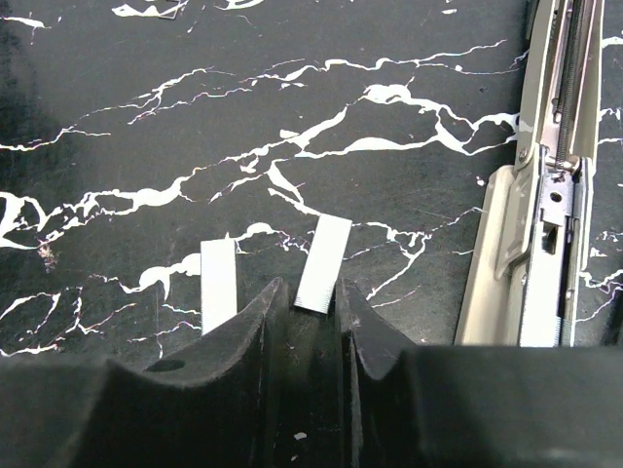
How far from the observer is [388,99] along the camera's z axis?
188mm

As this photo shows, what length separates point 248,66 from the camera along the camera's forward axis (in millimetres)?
196

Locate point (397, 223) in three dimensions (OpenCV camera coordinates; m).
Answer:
(0.034, -0.004, 0.165)

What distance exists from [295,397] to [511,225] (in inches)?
3.73

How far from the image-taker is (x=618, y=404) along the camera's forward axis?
0.099 ft

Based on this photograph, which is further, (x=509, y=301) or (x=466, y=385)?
(x=509, y=301)

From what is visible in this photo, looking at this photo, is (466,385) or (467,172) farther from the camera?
(467,172)

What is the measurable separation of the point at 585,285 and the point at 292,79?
149mm

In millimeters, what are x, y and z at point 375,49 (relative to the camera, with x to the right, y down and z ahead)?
(30, -88, 200)

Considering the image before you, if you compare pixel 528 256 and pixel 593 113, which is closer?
pixel 528 256

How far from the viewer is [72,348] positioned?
148mm

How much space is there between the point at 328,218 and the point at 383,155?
38 millimetres

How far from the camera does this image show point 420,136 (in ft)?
0.591

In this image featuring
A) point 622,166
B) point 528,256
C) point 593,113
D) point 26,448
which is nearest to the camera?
point 26,448

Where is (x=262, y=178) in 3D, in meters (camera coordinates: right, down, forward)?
(-0.020, -0.022, 0.173)

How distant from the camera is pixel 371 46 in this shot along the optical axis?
0.200 m

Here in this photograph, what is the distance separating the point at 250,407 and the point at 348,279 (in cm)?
7.8

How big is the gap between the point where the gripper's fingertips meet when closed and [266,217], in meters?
0.035

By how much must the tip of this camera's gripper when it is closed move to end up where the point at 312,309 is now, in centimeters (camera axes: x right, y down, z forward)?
(0.1, 0.8, 0.1)

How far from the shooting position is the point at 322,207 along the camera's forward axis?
16.8 cm

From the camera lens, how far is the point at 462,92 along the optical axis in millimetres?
189

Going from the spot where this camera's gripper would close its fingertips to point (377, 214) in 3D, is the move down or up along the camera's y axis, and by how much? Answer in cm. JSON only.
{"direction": "up", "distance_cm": 2.7}

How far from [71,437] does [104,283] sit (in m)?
0.136

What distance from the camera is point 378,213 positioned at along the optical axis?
166 mm

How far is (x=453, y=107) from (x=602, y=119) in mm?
68

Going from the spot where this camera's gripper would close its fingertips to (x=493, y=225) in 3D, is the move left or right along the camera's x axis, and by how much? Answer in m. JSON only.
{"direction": "right", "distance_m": 0.067}

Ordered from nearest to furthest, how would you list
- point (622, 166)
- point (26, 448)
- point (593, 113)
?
1. point (26, 448)
2. point (593, 113)
3. point (622, 166)
